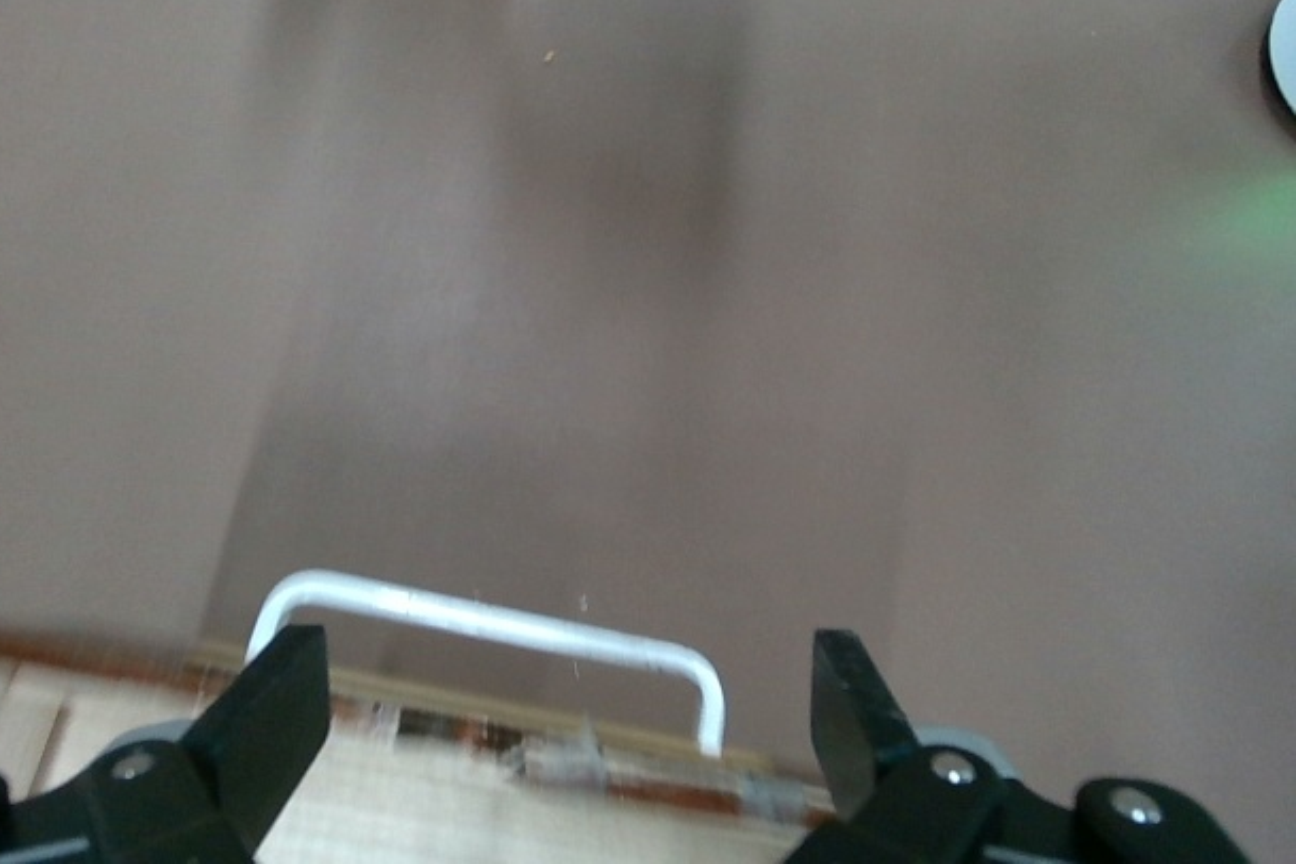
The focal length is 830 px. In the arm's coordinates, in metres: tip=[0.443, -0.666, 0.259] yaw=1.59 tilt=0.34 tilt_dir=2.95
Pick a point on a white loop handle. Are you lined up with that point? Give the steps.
White loop handle: pixel (343, 592)
Going straight down, the gripper lands at: (568, 612)
Offset right in the picture ~ -0.114 m
Offset up in the picture ~ 0.012 m
Picture right, in the arm's axes = (cos(yaw), sin(yaw)) = (cos(1.59), sin(1.59)) = (-0.019, 1.000)
Picture up, in the arm's axes = (-sin(yaw), cos(yaw)) = (-1.000, -0.019)
Move = offset right * picture right + offset up * picture up = -0.114 * (-0.019, 1.000) + 0.012 * (-1.000, -0.019) = (-0.010, -0.114) m
New position = tip + move = (0.443, -0.666) + (-0.010, -0.114) = (0.433, -0.780) m
Length of the move = sqrt((-0.010)**2 + (-0.114)**2) = 0.114 m
Lined up (within 0.02 m)? 0.114 >= 0.02, so no
